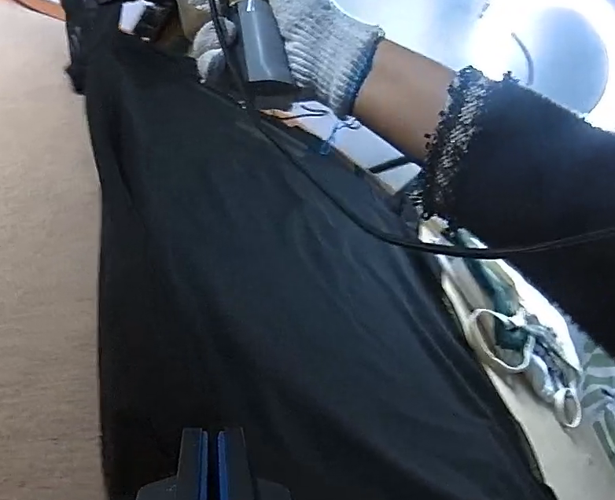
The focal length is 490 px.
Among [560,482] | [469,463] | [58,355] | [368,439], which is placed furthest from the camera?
[560,482]

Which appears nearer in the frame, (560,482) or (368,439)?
(368,439)

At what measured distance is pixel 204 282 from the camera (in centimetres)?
20.6

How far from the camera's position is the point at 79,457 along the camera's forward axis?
0.112 m

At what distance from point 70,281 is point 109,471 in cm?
7.4

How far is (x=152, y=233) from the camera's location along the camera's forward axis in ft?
0.680

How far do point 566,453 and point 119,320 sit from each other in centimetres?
49.5

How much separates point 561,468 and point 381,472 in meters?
0.320

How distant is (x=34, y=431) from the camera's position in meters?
0.108

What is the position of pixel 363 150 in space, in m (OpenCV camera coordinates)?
(0.081, -0.140, 0.663)

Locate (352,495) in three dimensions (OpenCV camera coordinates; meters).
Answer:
(0.021, 0.096, 0.173)

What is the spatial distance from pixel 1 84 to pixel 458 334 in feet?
1.270

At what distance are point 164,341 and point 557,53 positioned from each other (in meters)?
0.632

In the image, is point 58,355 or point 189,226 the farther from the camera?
point 189,226

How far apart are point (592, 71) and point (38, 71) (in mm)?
660

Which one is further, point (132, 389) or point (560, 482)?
point (560, 482)

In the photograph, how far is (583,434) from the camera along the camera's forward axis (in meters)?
0.566

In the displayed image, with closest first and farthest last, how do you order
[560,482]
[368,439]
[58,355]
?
[58,355], [368,439], [560,482]

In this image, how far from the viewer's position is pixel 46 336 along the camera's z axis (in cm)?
13.4

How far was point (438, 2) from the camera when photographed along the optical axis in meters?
0.575

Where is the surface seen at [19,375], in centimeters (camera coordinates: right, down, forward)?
(-8.3, 3.6, 11.8)

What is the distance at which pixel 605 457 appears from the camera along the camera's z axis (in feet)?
1.956

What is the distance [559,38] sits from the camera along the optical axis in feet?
1.739
